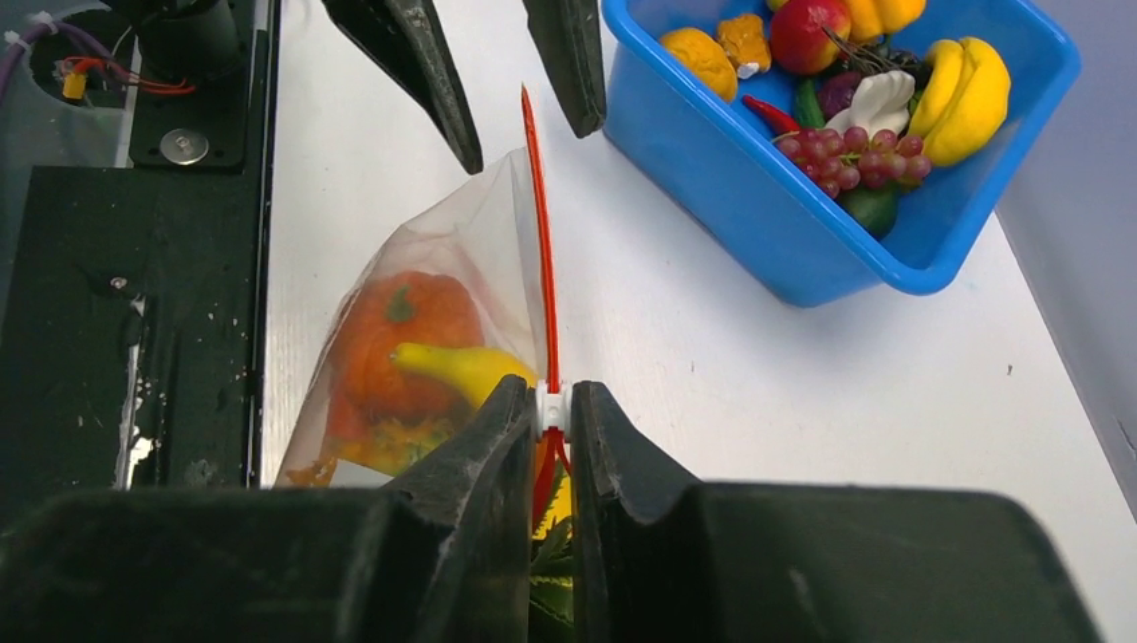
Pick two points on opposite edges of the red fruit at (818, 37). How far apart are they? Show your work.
Actual size: about 7.4 cm
Edges: (770, 37), (846, 37)
Apparent size = 846 - 770 = 76 px
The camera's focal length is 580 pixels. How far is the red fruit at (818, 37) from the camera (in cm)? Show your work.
Depth = focal length * actual size / apparent size = 580 * 7.4 / 76 = 56.5 cm
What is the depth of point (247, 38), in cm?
44.5
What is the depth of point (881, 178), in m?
0.479
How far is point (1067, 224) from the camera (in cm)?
58.4
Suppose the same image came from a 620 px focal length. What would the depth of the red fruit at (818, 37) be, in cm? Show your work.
Depth = focal length * actual size / apparent size = 620 * 7.4 / 76 = 60.4 cm
